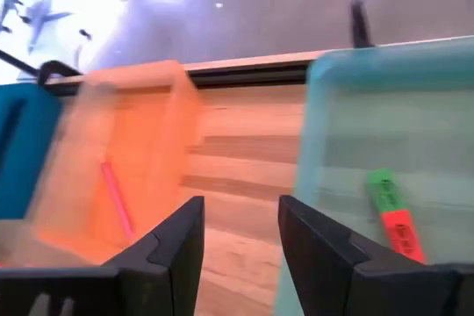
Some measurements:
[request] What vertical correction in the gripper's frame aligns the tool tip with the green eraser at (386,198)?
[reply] 67 mm down
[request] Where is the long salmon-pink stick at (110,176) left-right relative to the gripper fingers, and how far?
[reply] 177 mm to the left
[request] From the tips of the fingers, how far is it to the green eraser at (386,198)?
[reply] 203 mm
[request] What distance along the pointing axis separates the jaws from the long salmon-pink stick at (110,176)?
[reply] 300 mm
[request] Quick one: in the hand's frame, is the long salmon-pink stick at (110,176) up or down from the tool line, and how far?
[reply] 123 mm down
